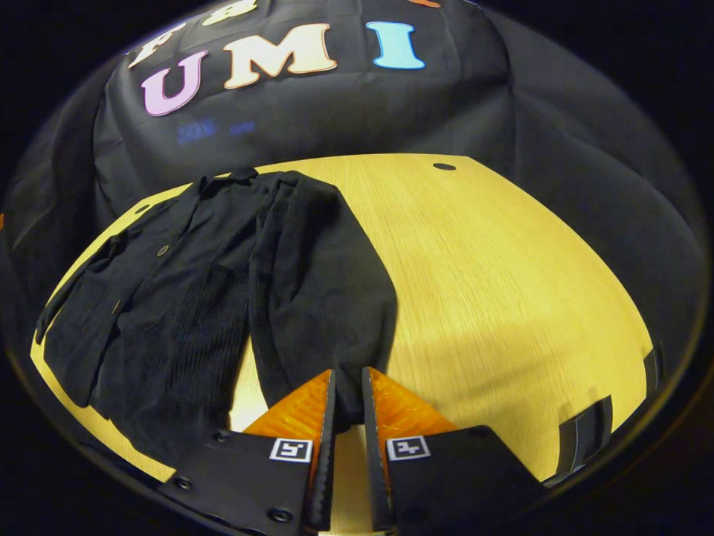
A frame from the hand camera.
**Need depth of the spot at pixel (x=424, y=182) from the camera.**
about 39cm

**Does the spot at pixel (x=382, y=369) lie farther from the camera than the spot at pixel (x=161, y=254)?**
no

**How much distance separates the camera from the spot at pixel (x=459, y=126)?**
about 65cm

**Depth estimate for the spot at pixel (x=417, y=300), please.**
about 18cm

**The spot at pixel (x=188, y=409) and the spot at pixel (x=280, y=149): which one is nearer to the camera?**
the spot at pixel (x=188, y=409)

